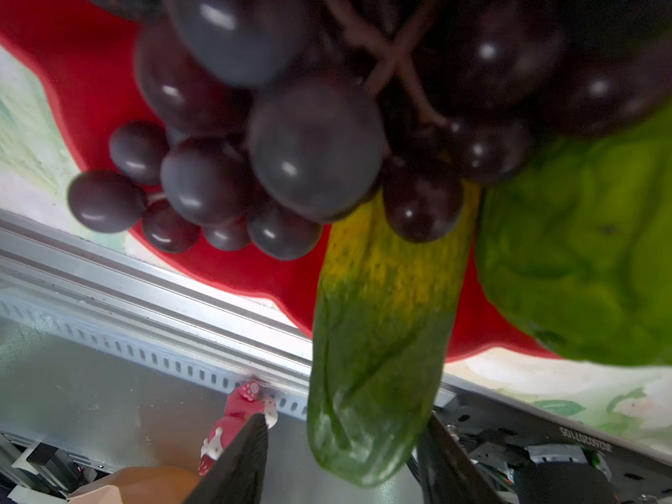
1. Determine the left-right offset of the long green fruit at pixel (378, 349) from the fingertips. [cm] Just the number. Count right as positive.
1
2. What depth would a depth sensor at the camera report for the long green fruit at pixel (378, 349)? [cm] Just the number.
8
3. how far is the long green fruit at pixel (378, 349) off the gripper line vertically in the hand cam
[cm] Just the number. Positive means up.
3
